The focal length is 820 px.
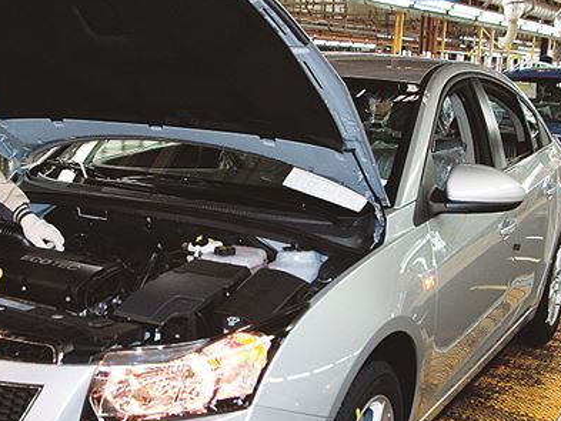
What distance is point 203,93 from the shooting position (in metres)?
2.76

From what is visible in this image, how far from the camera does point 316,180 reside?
2775 mm

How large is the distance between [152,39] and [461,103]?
58.1 inches

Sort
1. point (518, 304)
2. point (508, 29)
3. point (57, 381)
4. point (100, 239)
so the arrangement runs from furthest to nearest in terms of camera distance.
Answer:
point (508, 29), point (518, 304), point (100, 239), point (57, 381)

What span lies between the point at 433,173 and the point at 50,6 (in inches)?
55.7

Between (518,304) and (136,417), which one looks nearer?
(136,417)

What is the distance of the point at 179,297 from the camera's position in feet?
7.44

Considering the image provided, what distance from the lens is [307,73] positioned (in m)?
2.34

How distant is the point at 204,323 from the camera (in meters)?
2.20

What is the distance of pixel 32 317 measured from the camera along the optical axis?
2170 millimetres

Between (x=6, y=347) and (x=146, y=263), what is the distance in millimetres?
878

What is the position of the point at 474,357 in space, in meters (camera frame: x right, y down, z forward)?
(0.79, 0.60, 3.43)

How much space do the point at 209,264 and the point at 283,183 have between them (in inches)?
19.5

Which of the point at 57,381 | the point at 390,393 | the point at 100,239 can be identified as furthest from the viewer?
the point at 100,239

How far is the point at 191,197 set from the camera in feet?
9.88

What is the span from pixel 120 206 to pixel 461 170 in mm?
1208

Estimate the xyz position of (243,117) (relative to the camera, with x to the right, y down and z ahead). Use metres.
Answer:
(-0.12, -0.31, 2.76)

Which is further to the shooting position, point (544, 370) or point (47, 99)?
point (544, 370)

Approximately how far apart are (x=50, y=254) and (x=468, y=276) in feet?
5.01

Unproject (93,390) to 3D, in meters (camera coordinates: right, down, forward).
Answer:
(-0.45, 0.43, 1.94)

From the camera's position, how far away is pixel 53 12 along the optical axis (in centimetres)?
264

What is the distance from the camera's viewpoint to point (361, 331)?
2.28 meters

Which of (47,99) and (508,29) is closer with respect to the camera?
(47,99)
